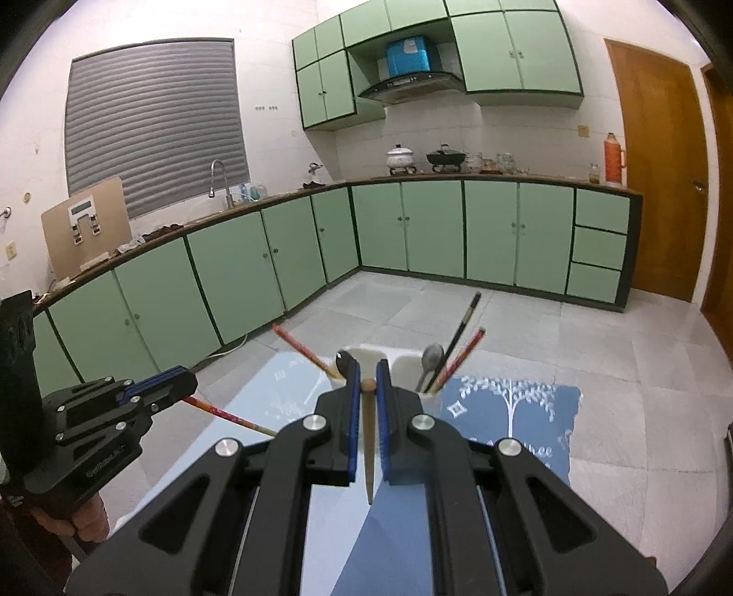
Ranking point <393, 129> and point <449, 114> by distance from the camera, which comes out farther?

point <393, 129>

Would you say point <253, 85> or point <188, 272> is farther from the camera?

point <253, 85>

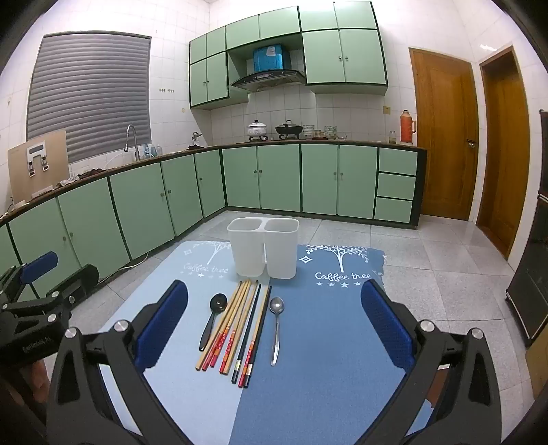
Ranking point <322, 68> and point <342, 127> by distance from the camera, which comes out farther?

point <342, 127>

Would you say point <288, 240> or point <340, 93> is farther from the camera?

point <340, 93>

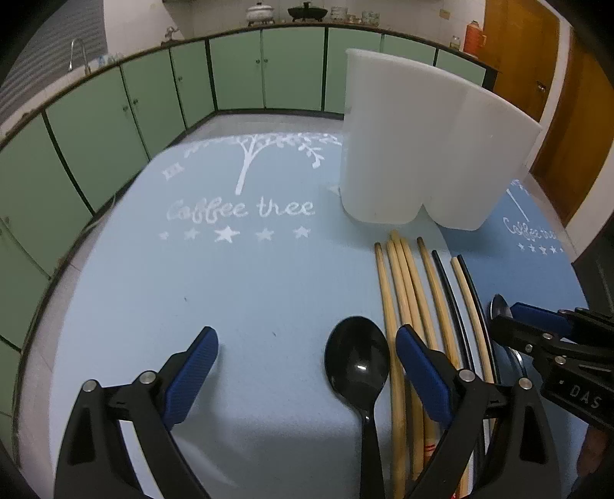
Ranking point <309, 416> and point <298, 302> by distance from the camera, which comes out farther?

point <298, 302>

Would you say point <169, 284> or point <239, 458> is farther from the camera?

point <169, 284>

